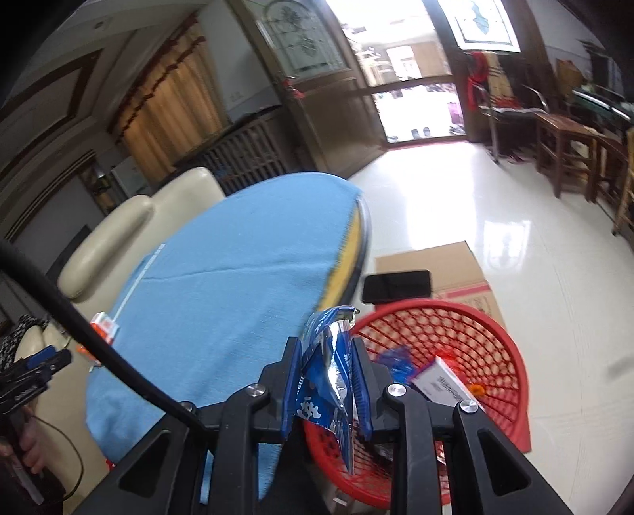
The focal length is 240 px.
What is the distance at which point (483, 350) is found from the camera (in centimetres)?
24.4

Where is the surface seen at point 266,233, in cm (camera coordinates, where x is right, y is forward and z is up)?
(-10.8, 47.1, 9.2)

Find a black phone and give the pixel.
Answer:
(396, 285)

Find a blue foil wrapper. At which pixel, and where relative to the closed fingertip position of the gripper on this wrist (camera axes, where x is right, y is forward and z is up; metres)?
(325, 372), offset (0.001, -0.024, -0.006)

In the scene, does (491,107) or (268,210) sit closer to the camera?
(268,210)

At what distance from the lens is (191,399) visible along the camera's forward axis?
24.6 centimetres

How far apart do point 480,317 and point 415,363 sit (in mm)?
131

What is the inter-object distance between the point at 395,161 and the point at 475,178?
0.867 metres

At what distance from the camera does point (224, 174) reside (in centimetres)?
229.0

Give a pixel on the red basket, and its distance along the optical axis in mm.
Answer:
(495, 345), 220 mm

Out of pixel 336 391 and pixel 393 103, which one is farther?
pixel 393 103

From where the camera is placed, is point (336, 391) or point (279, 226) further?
point (279, 226)

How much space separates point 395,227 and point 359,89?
61.67 inches

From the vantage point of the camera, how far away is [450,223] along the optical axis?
1191 mm

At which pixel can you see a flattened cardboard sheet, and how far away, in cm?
(448, 266), 46.0 cm

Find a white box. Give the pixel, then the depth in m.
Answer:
[444, 382], 0.220 m

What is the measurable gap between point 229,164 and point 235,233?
2088 mm

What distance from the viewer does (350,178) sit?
80.93 inches

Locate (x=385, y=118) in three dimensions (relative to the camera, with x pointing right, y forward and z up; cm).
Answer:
(75.0, 232.0, 188.0)

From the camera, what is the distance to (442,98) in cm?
195.4

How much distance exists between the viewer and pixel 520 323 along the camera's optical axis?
66.5 centimetres

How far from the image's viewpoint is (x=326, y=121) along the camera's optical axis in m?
1.703
